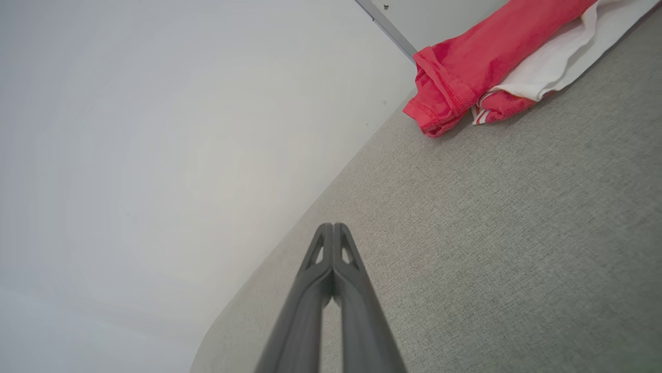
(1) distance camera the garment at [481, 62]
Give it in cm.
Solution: 23.3
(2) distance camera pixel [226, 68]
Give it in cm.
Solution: 51.6
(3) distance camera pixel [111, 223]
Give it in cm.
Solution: 61.0
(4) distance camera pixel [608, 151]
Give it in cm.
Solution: 14.0
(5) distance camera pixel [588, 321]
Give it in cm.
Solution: 11.5
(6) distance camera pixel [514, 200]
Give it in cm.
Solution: 17.0
